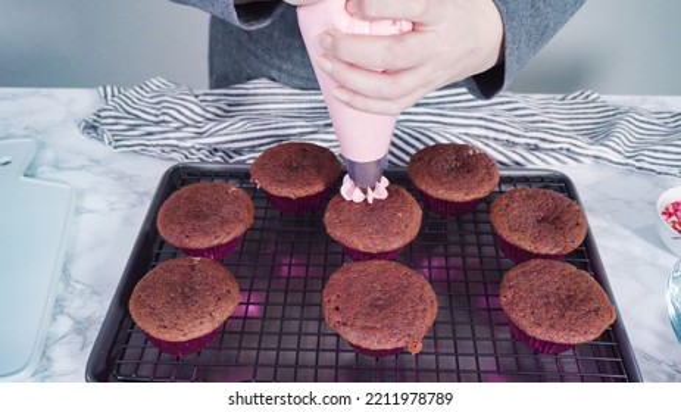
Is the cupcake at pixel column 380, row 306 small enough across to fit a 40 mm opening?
no
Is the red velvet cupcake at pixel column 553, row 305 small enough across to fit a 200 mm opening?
yes
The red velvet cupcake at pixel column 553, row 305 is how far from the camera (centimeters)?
approx. 68.8 cm
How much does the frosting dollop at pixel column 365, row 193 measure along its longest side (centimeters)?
approx. 3.2 cm
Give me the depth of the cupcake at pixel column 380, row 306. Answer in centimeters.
approx. 68.7 cm
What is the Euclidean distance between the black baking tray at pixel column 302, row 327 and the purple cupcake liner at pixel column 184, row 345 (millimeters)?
approx. 76 mm
